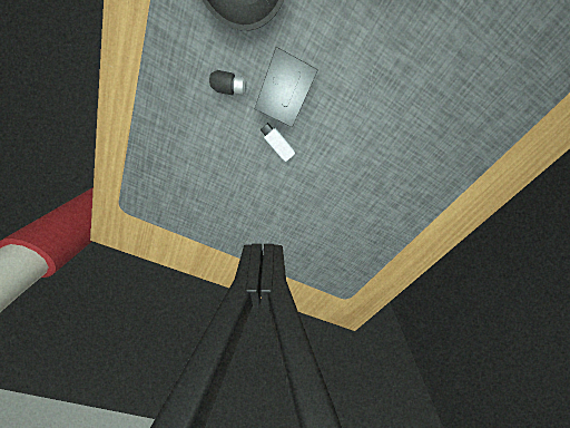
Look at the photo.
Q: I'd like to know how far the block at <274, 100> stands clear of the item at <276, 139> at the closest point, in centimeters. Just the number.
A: 1.1
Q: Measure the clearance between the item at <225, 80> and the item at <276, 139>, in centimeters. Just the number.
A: 4.0
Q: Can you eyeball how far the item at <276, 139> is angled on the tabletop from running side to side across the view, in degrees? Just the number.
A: 50
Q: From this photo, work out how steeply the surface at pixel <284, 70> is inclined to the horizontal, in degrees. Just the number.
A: 1
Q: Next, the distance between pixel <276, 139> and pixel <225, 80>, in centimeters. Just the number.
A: 8.3
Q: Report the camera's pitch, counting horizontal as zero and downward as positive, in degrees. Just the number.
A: 58
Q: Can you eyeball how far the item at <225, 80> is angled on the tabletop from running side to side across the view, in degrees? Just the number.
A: 10
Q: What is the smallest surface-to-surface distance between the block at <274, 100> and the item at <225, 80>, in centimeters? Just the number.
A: 1.6
